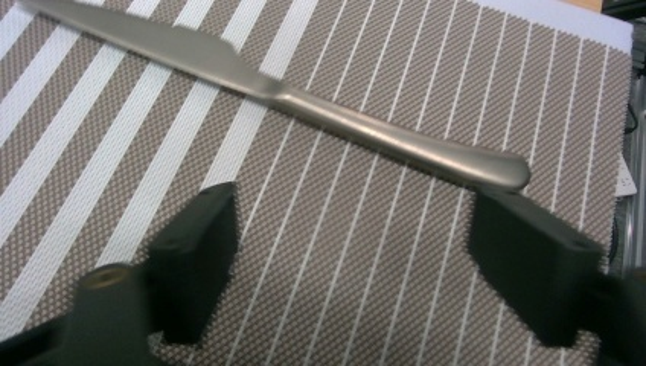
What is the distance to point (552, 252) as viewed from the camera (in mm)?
67

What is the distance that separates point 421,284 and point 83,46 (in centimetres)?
17.5

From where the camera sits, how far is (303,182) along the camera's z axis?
0.134 metres

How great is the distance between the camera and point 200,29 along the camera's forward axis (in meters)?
0.151

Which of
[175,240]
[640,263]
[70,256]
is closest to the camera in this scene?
[175,240]

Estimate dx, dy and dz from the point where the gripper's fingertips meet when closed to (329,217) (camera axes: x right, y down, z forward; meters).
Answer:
(-0.006, 0.007, 0.019)

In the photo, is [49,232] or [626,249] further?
[626,249]

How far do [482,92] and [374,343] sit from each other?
0.385 feet

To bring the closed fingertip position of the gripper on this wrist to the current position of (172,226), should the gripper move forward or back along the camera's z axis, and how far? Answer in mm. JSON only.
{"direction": "back", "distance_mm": 42}

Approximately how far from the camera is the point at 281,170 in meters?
0.135

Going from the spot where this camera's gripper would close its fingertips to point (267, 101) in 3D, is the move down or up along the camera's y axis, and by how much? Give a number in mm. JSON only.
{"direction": "up", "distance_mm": 41}

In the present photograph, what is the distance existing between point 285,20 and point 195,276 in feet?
0.427

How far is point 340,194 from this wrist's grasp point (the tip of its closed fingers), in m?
0.022

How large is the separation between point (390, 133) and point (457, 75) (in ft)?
0.155

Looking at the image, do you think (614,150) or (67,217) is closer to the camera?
(67,217)

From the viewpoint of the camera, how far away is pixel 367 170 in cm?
13.7

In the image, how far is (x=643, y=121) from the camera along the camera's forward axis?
0.525ft

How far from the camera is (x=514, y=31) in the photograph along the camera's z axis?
160 mm

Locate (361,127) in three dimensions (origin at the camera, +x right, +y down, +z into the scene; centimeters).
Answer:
(1.6, -2.3, 13.7)

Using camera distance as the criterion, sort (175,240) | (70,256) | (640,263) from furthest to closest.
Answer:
(640,263)
(70,256)
(175,240)

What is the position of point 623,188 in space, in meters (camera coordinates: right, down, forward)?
(0.139, 0.003, 0.151)

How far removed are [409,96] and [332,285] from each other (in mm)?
87

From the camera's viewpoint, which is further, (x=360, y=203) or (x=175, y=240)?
(x=360, y=203)

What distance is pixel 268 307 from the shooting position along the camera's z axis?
0.121 meters

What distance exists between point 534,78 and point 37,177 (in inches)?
8.53

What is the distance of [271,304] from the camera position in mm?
121

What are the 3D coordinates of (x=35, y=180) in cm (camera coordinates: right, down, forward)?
(-11.1, -0.1, 12.8)
